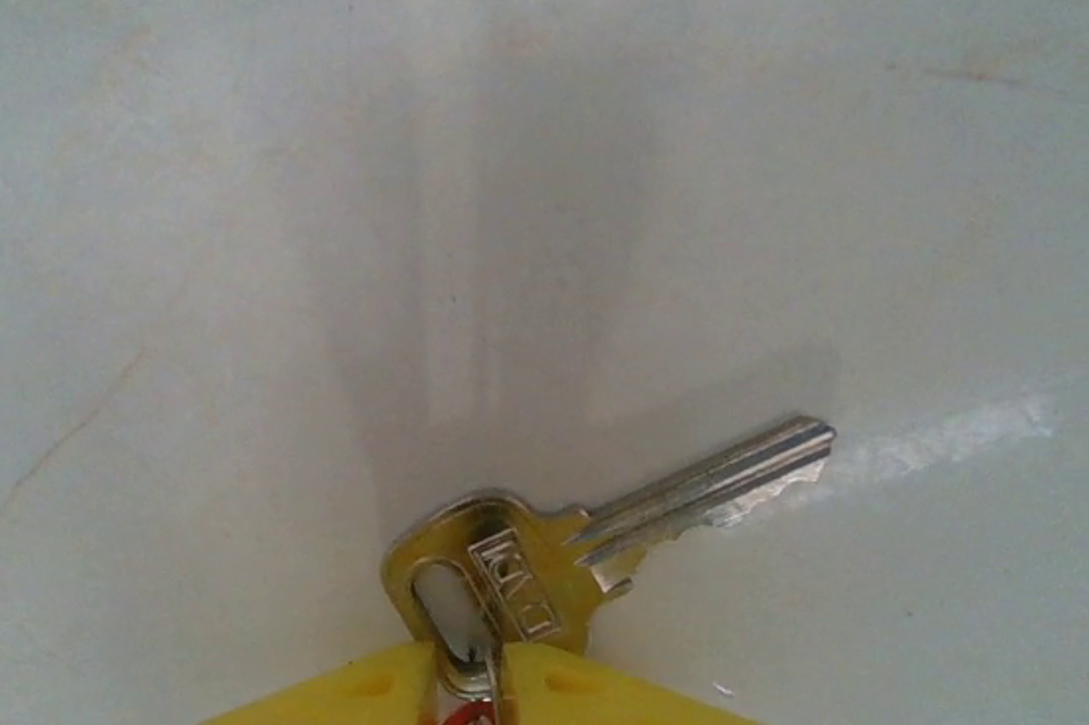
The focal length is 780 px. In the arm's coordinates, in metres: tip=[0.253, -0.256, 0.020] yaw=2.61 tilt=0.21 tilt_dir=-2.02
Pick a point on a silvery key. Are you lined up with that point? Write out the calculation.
Silvery key: pixel (555, 571)
Going straight down, the gripper lands at: (469, 681)
Offset right in the image ~ 0.010 m
Offset up in the image ~ 0.015 m
Image right, in the arm's axes = (cos(yaw), sin(yaw)) = (cos(2.61), sin(2.61)) = (-0.862, 0.507)
Image up, in the arm's axes = (-sin(yaw), cos(yaw)) = (-0.507, -0.862)
Move = offset right * image right + offset up * image up = 0.010 * (-0.862, 0.507) + 0.015 * (-0.507, -0.862) = (-0.016, -0.008) m
New position = tip + move = (0.253, -0.256) + (-0.016, -0.008) = (0.237, -0.264) m
Length of the move = sqrt((-0.016)**2 + (-0.008)**2) = 0.018 m
Lined up (within 0.02 m)? 0.018 < 0.02, so yes
